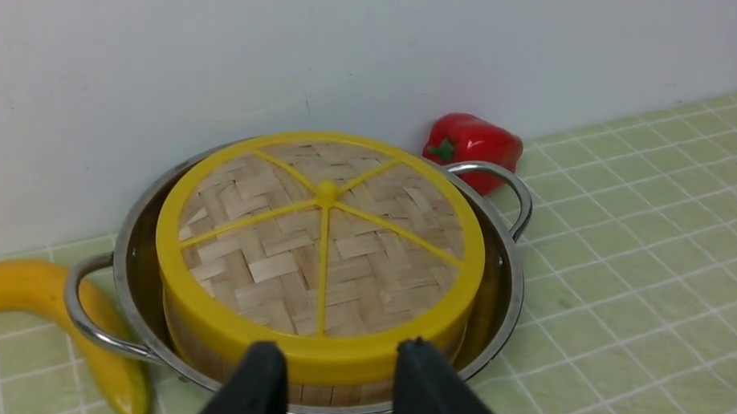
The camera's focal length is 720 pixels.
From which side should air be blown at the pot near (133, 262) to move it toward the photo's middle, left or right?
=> left
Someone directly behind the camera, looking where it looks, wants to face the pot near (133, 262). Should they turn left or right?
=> left
